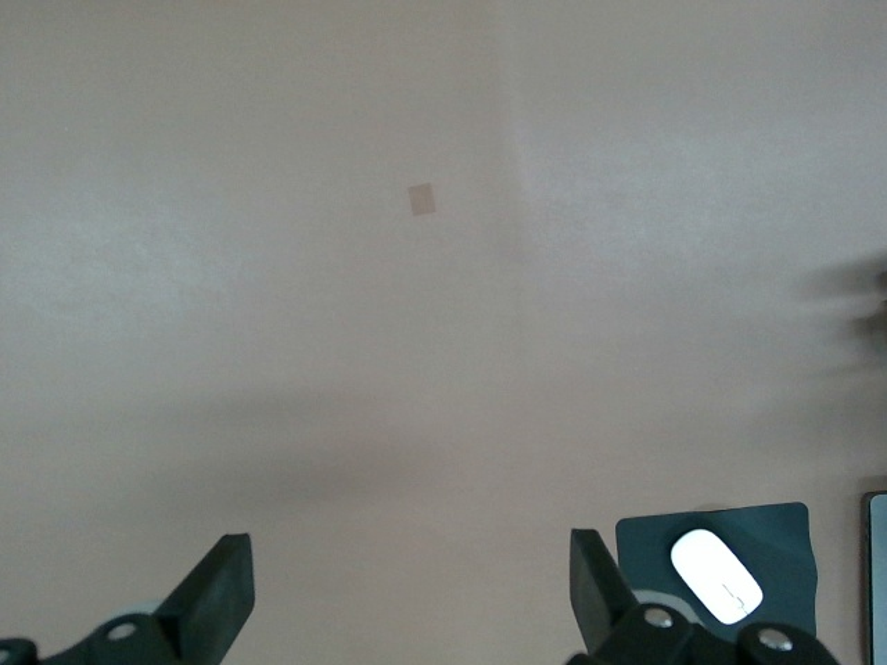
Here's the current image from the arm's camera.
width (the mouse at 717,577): 5.8 centimetres
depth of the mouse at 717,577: 55.3 centimetres
